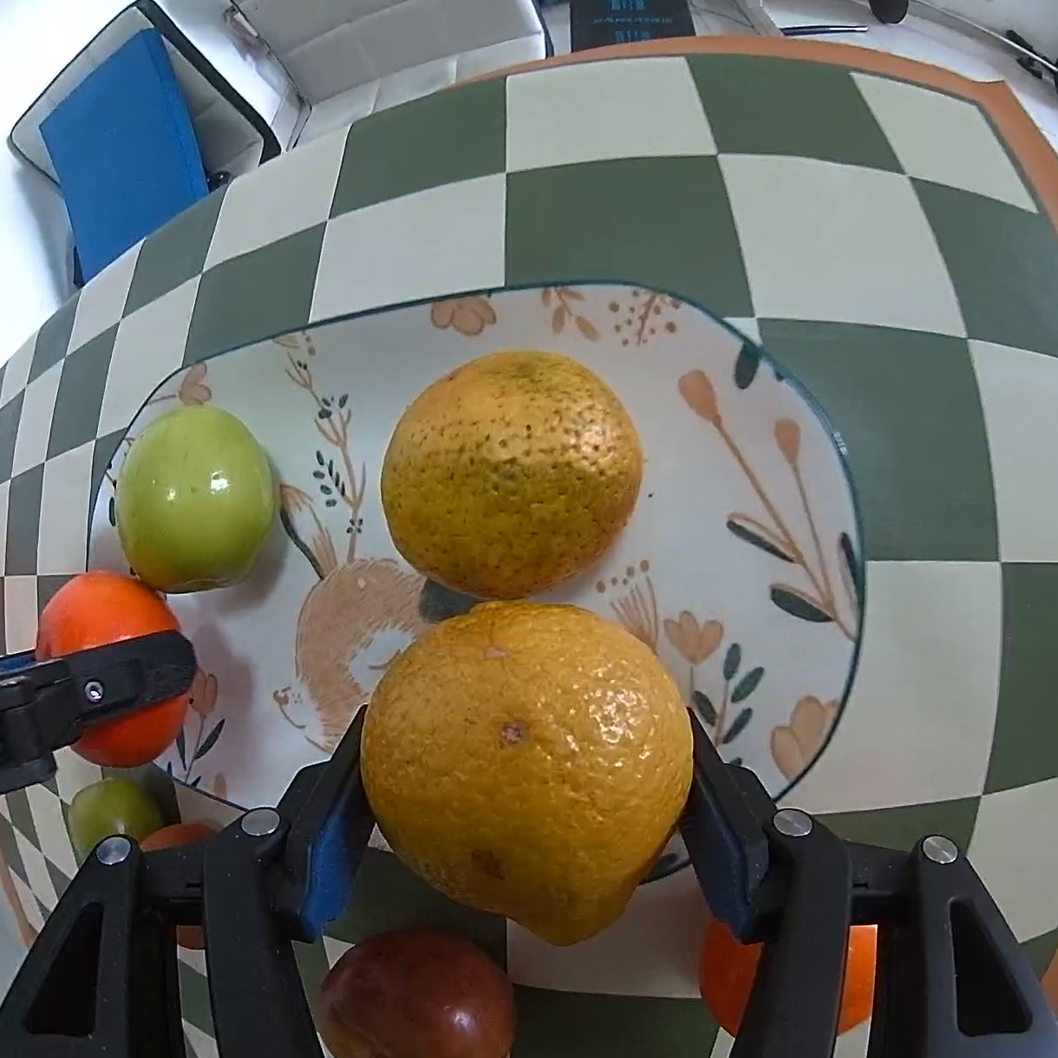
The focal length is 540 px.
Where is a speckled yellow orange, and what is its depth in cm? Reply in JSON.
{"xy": [512, 472], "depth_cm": 9.2}
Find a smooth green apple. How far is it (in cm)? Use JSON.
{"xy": [195, 498], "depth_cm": 12.7}
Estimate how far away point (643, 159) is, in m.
0.145
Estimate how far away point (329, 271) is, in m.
0.177
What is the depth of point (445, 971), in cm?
12.6
